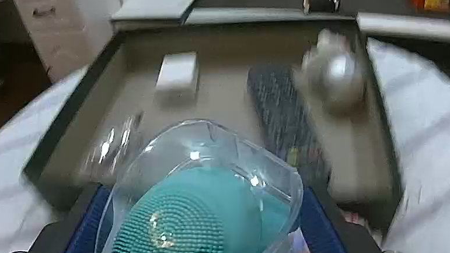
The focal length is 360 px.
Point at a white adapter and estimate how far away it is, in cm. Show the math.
Location: (178, 74)
Endpoints: (156, 79), (198, 79)
Size in pixels = 198 - 156 = 42 px
Physical size: about 4.4 cm
Depth = focal length * physical size / size in pixels = 360 * 4.4 / 42 = 37.7 cm
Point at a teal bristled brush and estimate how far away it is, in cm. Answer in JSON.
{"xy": [192, 231], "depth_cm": 10.1}
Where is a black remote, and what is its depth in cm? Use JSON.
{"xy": [283, 115], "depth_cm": 31.3}
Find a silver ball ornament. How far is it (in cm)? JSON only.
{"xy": [332, 71], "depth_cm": 31.4}
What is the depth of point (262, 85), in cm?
34.7
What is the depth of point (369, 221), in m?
0.21
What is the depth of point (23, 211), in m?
0.29
